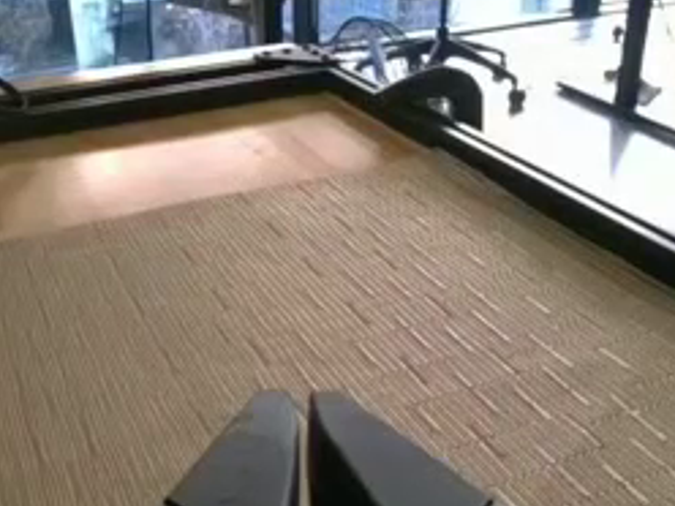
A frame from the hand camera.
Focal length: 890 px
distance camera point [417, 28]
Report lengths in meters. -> Approx. 3.582 meters.
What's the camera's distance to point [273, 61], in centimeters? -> Approx. 81.5 centimeters.
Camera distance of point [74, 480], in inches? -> Approx. 12.9 inches.
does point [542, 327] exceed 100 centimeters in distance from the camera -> No.
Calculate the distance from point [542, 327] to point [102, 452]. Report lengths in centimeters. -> Approx. 21.7 centimeters.
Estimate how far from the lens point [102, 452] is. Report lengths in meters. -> Approx. 0.343 meters.
